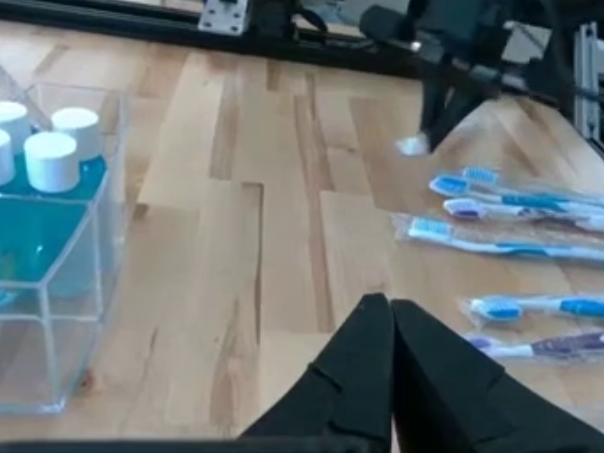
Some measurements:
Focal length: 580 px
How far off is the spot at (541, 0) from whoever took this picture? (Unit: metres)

0.425 m

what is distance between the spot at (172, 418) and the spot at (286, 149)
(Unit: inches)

11.1 in

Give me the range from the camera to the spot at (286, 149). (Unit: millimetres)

504 mm

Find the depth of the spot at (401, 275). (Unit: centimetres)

39.0 cm

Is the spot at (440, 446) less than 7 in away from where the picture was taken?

Yes

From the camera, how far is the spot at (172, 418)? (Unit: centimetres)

27.6 cm

